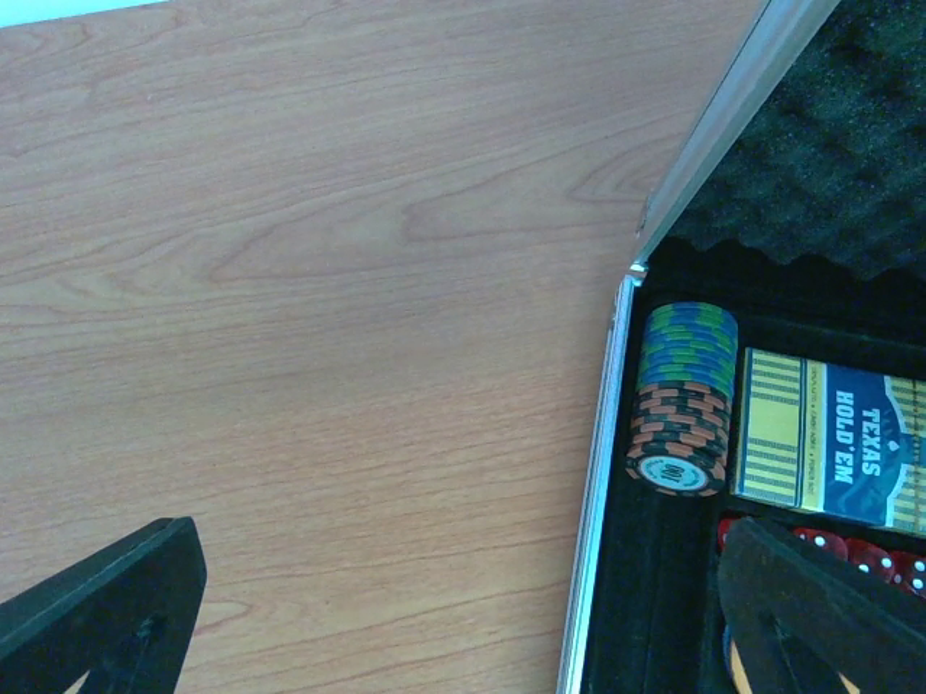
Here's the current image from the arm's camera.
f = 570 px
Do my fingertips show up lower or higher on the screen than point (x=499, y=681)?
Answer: higher
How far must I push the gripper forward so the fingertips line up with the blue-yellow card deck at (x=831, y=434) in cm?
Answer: about 12.6 cm
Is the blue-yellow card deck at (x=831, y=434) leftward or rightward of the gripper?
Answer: right
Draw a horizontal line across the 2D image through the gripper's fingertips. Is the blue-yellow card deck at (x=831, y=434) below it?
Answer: no
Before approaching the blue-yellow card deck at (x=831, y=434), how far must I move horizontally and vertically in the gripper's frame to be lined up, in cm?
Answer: right 15.4 cm, down 5.9 cm
